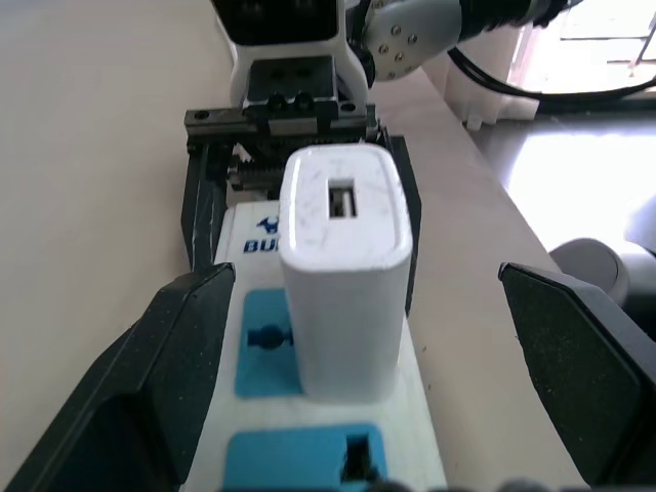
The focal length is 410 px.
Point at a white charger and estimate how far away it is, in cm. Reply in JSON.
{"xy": [343, 267], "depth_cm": 8.1}
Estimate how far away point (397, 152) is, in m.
0.175
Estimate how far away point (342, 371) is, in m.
0.098
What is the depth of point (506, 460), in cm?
12.2
